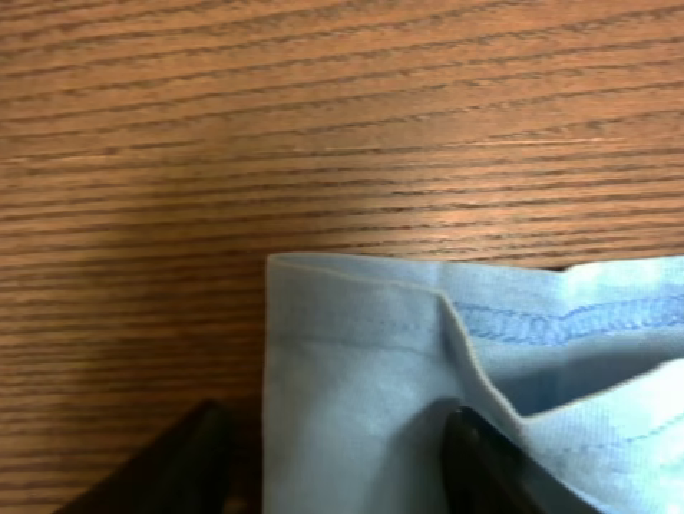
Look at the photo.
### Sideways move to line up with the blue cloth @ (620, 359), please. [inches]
2.3 inches to the right

